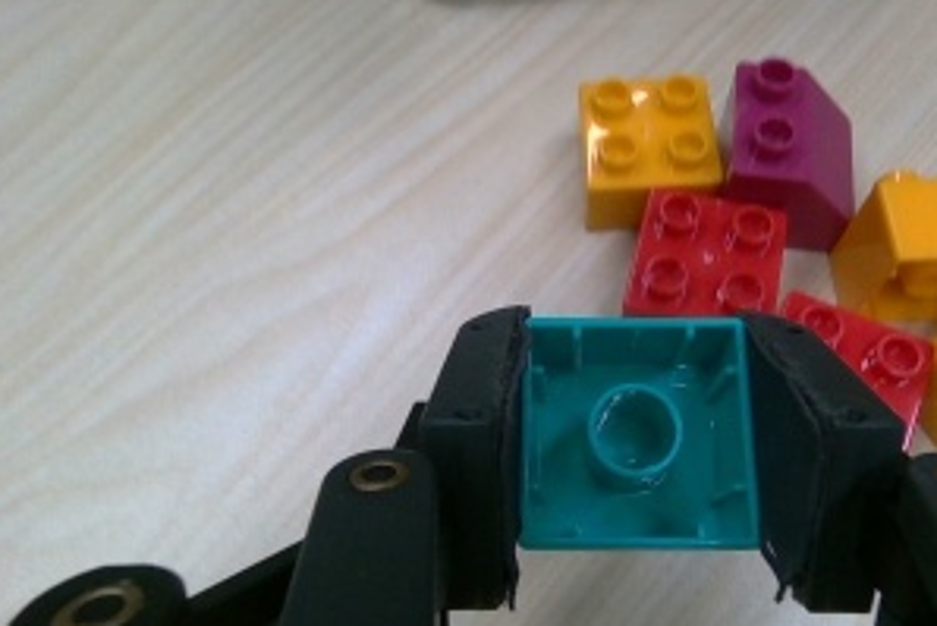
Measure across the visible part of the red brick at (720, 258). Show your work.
Real size ≈ 3.1 cm
Endpoints: (636, 250), (779, 265)
Size in pixels = √((779 − 636)² + (265 − 250)²) = 144 px
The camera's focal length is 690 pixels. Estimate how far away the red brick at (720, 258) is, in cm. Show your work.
Distance from the camera = focal length × real size / size in pixels = 690 × 3.1 / 144 = 14.9 cm
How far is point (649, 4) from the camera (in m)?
0.205
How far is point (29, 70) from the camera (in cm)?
20.0
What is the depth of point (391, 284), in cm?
17.0
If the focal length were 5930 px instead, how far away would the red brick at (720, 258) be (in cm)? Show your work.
Distance from the camera = focal length × real size / size in pixels = 5930 × 3.1 / 144 = 127.7 cm
